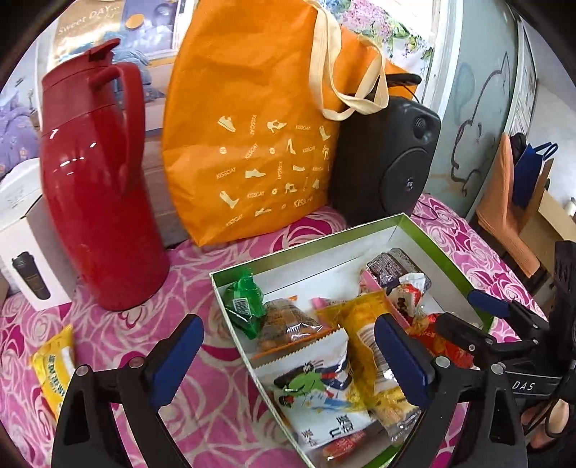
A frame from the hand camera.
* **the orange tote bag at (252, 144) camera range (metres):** 0.227
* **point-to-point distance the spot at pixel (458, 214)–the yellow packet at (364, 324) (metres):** 1.181
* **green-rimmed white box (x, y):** (306, 245)
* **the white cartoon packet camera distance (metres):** 0.136
